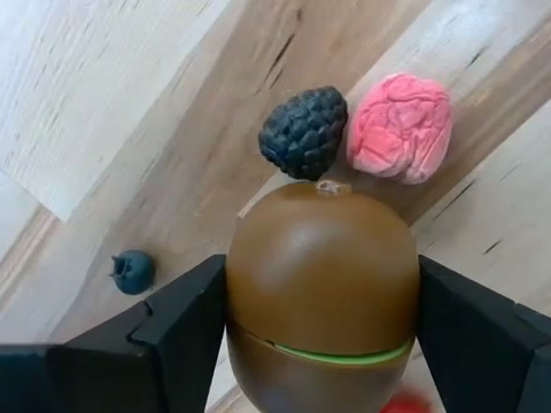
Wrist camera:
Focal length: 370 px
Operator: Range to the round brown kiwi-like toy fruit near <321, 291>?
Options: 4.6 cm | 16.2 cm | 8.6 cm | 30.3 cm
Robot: 8.6 cm
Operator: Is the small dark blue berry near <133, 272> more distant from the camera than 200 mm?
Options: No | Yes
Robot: No
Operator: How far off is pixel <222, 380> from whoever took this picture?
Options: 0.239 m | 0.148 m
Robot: 0.148 m
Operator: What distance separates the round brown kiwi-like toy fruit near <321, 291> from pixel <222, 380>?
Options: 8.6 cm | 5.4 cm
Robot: 8.6 cm
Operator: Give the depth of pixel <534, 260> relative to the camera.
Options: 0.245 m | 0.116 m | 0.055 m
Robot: 0.116 m
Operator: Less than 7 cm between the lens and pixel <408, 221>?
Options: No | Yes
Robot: No
